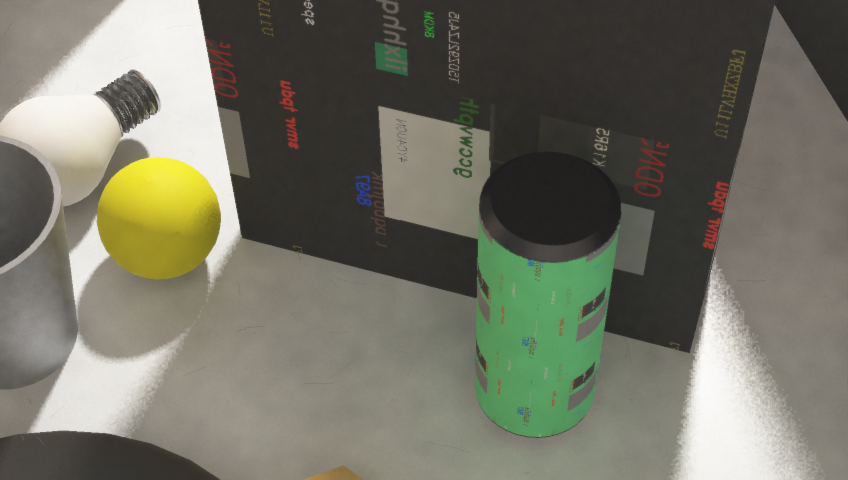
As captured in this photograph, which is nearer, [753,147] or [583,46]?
[583,46]

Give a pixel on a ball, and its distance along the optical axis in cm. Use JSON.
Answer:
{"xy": [158, 218], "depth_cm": 63.6}

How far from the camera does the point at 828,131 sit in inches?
28.72

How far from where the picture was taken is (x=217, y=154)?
0.73m

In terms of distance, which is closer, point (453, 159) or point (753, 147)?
point (453, 159)

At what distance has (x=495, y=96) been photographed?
55.8cm

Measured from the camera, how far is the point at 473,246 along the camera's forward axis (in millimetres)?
637

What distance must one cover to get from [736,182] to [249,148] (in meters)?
0.24

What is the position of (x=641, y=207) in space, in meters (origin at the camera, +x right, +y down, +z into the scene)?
(0.088, -0.013, 0.581)

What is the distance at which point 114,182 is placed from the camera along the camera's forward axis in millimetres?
649

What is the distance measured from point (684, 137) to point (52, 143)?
0.30 meters

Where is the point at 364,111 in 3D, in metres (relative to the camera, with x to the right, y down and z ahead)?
(-0.025, -0.053, 0.590)

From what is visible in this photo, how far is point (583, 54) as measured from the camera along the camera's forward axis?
0.53m

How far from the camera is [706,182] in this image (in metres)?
0.56

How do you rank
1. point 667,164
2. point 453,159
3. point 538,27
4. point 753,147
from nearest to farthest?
point 538,27 < point 667,164 < point 453,159 < point 753,147

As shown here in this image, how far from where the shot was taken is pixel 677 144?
1.791ft

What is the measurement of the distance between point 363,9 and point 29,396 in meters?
0.24

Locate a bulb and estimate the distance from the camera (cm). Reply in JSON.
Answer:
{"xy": [82, 129], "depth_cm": 67.6}

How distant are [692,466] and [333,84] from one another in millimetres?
223
